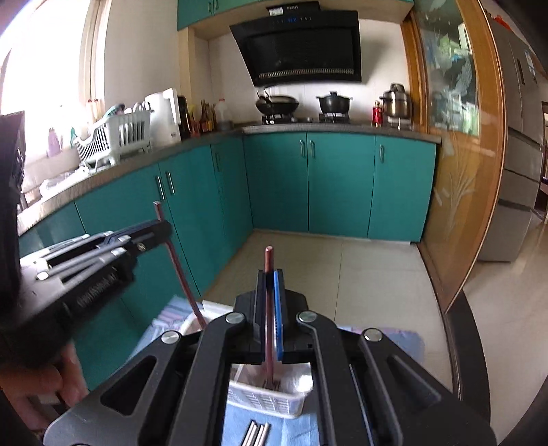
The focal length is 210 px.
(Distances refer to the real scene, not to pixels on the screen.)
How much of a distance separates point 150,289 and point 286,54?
1.707 meters

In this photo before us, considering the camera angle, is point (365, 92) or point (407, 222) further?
point (365, 92)

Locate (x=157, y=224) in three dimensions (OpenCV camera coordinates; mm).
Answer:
(-88, 1, 146)

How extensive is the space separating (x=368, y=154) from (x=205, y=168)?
36.18 inches

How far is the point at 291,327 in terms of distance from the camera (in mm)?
72

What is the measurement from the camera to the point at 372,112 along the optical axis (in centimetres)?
138.0

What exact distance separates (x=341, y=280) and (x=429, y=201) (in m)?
0.807

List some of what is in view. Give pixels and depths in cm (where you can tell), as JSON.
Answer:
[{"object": "blue cloth", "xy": [236, 429]}, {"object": "white plastic utensil basket", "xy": [271, 401], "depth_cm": 16.3}]

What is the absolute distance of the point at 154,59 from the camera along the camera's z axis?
976mm

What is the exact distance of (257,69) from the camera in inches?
53.88

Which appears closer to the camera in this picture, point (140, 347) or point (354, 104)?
point (140, 347)

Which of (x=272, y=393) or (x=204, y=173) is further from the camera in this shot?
(x=204, y=173)

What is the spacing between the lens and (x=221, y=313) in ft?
0.697

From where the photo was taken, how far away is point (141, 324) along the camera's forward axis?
62.6 cm

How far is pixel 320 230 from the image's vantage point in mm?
1463

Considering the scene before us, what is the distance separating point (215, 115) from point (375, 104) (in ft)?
4.079

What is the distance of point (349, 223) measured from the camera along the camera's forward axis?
136.6 cm

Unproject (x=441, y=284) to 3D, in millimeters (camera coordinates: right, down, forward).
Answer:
(952, 339, 849)
